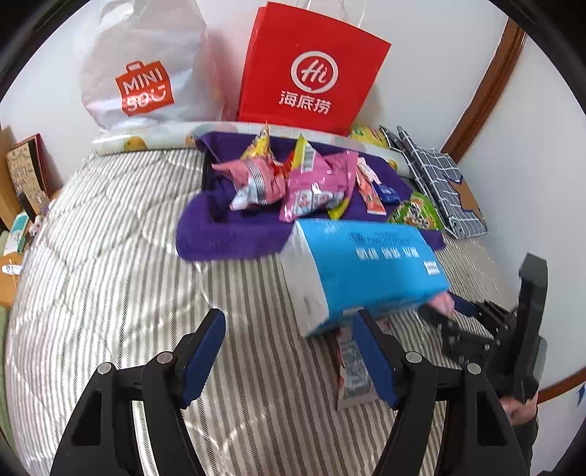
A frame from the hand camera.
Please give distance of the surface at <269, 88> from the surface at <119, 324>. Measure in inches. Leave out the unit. 16
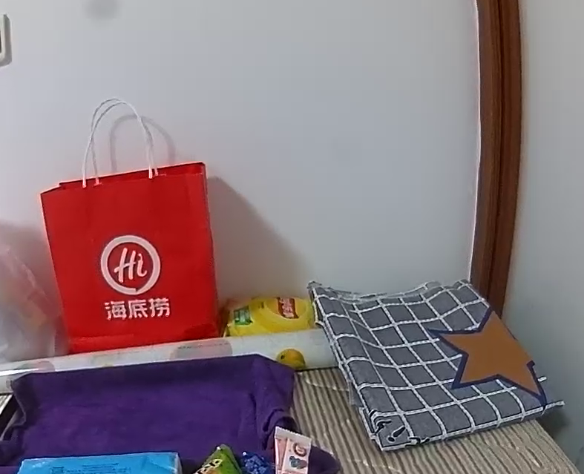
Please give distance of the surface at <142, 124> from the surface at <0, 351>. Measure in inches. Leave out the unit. 15
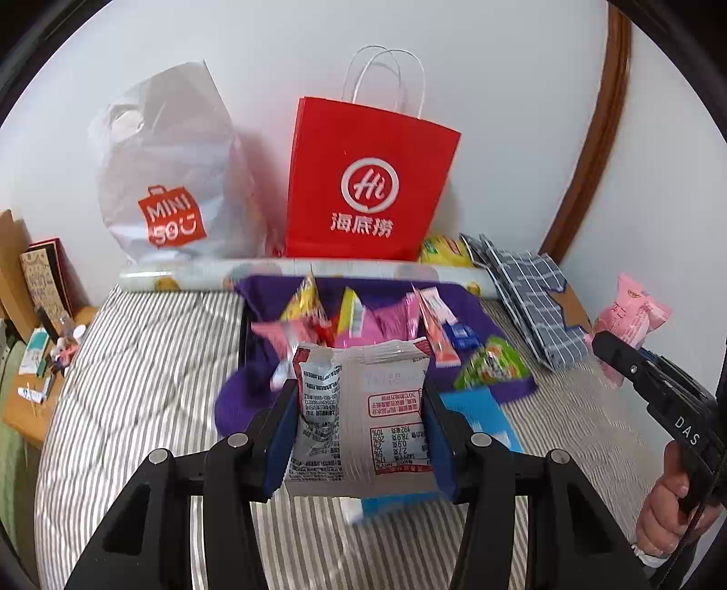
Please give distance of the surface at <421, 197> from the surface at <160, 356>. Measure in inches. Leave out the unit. 16
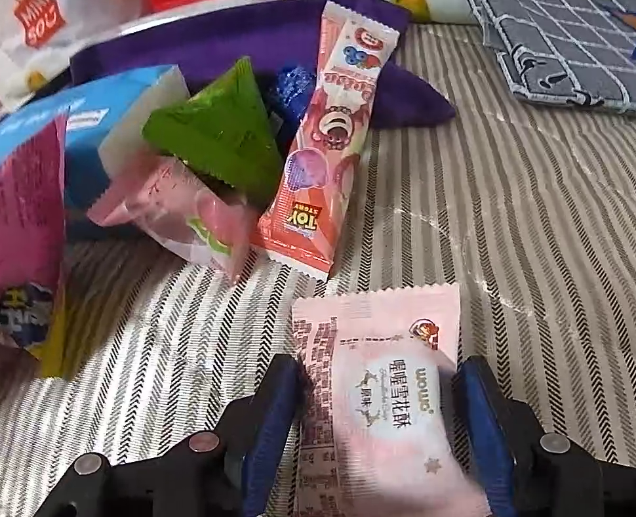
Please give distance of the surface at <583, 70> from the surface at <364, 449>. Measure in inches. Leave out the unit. 10
